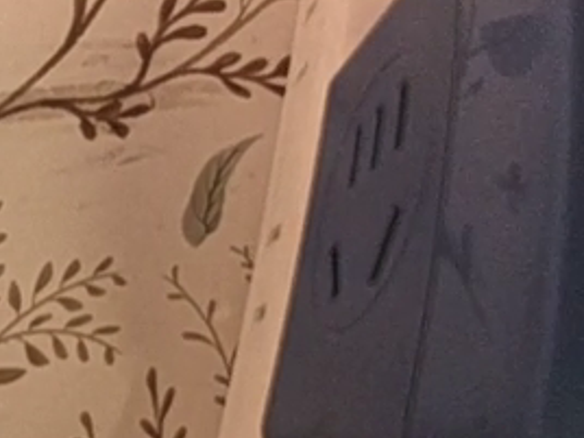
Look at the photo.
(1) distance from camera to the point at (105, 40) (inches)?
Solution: 6 in
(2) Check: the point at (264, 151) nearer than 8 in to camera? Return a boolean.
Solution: true
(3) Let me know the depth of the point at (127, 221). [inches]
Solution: 5 in
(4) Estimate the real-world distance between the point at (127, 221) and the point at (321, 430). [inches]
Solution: 3 in
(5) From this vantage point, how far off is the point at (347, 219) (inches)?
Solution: 3 in
